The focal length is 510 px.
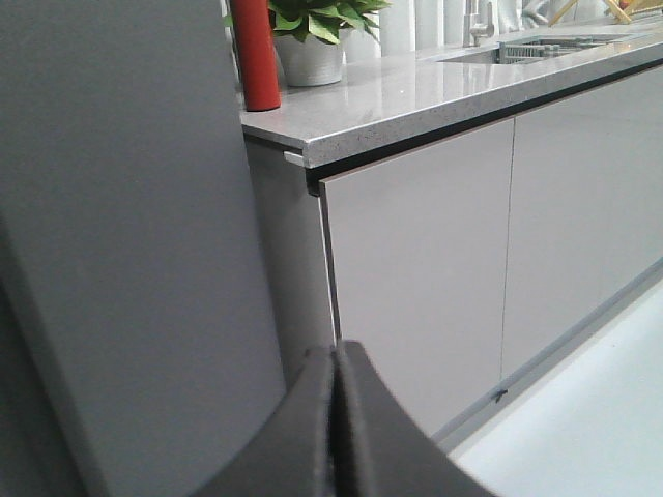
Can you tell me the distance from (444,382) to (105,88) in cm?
90.3

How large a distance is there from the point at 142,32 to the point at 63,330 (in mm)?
331

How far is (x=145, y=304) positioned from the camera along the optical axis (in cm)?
61.6

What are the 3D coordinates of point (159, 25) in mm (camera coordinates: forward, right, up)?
(556, -192, 231)

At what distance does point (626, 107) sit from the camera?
1.303 m

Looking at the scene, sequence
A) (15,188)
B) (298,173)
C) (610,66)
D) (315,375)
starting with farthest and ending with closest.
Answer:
(610,66) → (298,173) → (15,188) → (315,375)

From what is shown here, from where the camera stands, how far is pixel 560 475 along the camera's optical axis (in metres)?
1.196

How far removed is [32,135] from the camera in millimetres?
489

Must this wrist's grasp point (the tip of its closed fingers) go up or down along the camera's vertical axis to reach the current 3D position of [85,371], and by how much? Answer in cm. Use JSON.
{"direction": "down", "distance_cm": 12.0}

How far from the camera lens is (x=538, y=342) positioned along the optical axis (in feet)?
4.520

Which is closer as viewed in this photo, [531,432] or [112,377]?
[112,377]

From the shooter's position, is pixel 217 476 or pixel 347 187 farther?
pixel 347 187

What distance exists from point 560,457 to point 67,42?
1314 mm

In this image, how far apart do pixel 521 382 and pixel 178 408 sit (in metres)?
1.041

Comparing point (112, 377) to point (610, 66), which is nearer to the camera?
point (112, 377)

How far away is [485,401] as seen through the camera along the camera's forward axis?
1.317 metres

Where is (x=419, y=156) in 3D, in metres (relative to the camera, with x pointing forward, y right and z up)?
(0.870, 0.143, 0.139)

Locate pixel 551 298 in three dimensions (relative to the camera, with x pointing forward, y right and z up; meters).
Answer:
(1.353, 0.573, -0.162)

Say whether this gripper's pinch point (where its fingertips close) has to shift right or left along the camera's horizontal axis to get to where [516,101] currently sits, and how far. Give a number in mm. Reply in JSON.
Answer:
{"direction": "right", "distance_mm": 337}

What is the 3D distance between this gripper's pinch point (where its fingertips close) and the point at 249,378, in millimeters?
688

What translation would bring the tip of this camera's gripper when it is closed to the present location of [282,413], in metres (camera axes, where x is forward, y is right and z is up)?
(-0.032, -0.010, 0.002)

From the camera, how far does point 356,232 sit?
32.67 inches

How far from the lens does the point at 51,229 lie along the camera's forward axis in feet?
1.714

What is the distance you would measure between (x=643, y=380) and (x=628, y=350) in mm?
137

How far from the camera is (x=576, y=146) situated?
1199mm

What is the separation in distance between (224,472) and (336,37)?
1098mm

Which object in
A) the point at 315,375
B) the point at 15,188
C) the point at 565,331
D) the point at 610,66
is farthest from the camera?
the point at 565,331
